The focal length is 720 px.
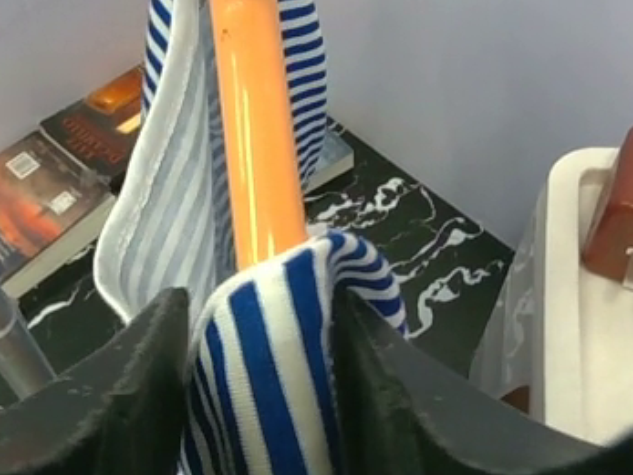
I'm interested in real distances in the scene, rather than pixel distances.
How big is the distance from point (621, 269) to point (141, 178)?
0.862ft

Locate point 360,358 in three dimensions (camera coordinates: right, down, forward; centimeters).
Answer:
(0.6, 1.8, 10.8)

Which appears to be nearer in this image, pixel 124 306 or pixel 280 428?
pixel 280 428

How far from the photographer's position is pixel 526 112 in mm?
541

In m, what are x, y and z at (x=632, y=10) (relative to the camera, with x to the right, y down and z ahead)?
(0.185, -0.134, 0.427)

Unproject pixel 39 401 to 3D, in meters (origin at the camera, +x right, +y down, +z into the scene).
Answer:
(-0.034, 0.020, 0.087)

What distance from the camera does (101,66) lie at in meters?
0.73

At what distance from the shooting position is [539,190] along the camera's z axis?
587 mm

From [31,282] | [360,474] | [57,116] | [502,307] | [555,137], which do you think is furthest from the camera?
[57,116]

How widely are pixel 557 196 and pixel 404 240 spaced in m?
0.29

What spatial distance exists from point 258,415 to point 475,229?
57.6 centimetres

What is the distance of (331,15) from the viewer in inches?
24.77

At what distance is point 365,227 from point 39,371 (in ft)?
1.20

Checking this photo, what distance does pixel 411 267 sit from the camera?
25.50 inches

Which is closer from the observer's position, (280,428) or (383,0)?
(280,428)

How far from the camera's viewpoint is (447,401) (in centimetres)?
8.9

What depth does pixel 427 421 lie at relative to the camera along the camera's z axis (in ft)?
0.27

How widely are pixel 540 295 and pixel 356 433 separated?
268mm

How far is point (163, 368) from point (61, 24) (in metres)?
0.63

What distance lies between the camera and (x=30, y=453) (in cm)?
6.7

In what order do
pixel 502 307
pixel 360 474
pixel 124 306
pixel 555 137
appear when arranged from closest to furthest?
pixel 360 474 → pixel 124 306 → pixel 502 307 → pixel 555 137

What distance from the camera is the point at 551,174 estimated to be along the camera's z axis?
0.39 meters

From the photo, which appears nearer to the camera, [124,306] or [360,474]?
[360,474]
